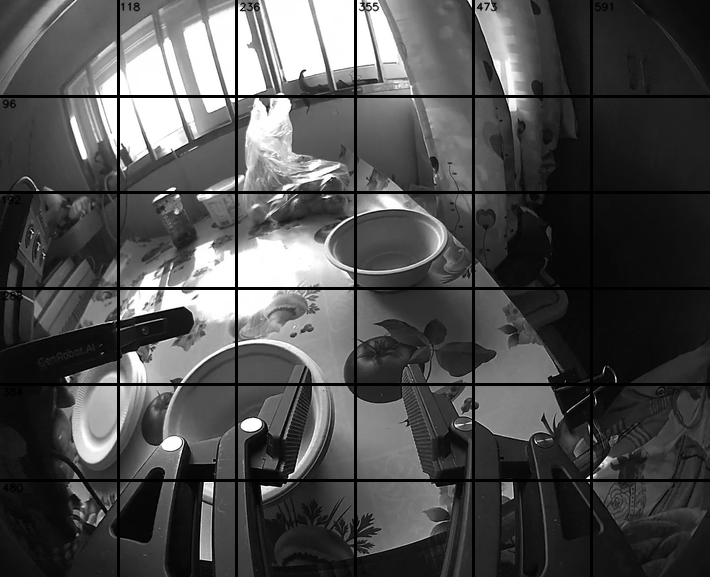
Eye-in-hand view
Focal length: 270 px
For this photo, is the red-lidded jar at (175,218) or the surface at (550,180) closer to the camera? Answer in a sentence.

Of the red-lidded jar at (175,218) and the surface at (550,180), the one in front from the camera's view is the red-lidded jar at (175,218).

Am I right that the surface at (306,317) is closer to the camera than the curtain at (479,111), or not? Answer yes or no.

Yes

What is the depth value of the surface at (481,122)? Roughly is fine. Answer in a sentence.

The distance from the camera to the surface at (481,122) is 384 millimeters.

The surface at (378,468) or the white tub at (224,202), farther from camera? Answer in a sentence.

As for the surface at (378,468) and the white tub at (224,202), the farther away is the white tub at (224,202).

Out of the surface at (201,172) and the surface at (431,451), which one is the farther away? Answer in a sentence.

Between the surface at (201,172) and the surface at (431,451), the object deeper in the scene is the surface at (201,172).

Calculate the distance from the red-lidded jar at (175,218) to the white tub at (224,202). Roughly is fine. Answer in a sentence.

From the red-lidded jar at (175,218) to the white tub at (224,202) it is 126 millimeters.

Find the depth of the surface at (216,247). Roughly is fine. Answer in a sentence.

Along the camera's viewing axis, the surface at (216,247) is 485 millimeters out.

